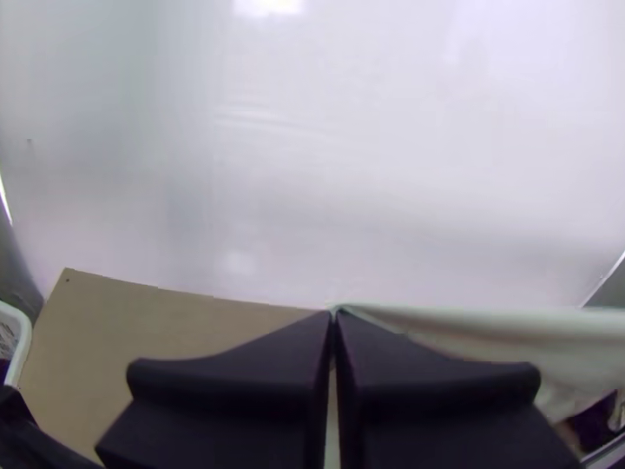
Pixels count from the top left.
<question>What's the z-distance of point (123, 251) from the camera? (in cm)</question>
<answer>52.4 centimeters</answer>
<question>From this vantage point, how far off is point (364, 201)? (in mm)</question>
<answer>467 millimeters</answer>
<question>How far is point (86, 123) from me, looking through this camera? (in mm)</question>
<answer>361 millimeters</answer>
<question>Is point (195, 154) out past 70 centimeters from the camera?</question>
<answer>nope</answer>
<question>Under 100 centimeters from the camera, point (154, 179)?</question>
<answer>yep</answer>
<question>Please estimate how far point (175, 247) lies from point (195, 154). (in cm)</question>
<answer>19.7 centimeters</answer>
